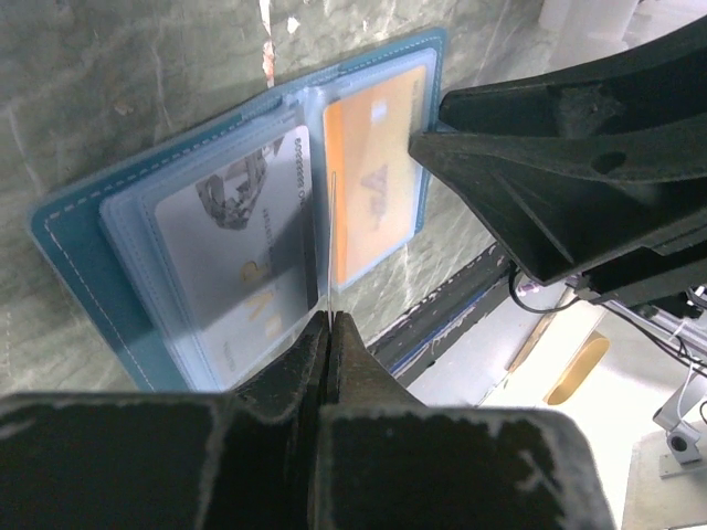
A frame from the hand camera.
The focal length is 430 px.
Query: Estimate the camera's range to pixel (335, 113). Answer in cm.
Result: 14.7
Query: Give the depth of pixel (108, 81) relative to the camera. Answer in cm.
Result: 9.9
Query: Need to know the nearer one: pixel (33, 216) or pixel (450, 324).
Result: pixel (33, 216)
Query: hey which is further back, pixel (588, 324) or pixel (412, 294)
Result: pixel (588, 324)
Query: What is the Euclidean distance between pixel (412, 294) and pixel (620, 442), in cm?
Result: 88.7
